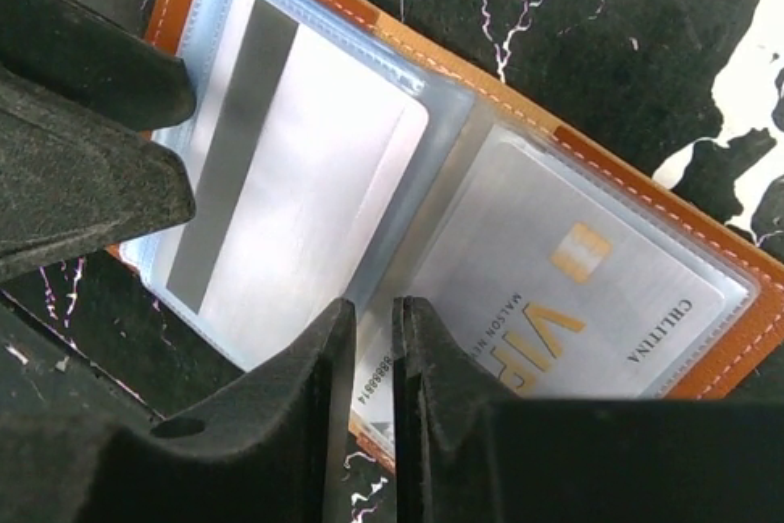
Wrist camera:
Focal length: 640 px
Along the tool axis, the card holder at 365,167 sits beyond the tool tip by 16 millimetres.
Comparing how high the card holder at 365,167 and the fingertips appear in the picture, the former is higher.
